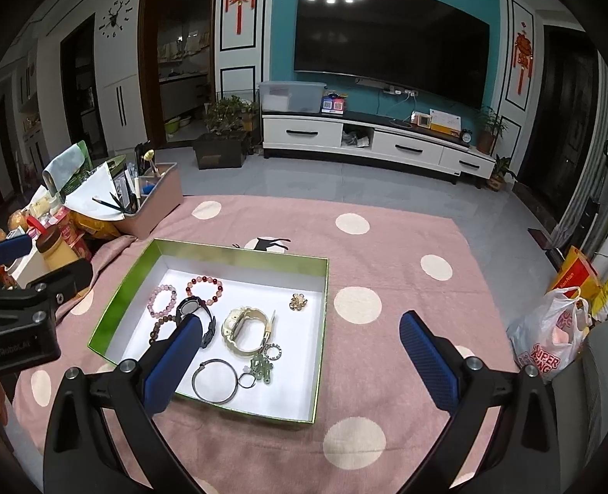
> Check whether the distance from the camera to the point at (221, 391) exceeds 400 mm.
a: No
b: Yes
a
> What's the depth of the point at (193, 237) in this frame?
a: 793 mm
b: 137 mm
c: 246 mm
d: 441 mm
d
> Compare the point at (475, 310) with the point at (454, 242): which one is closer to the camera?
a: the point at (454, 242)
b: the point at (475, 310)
b
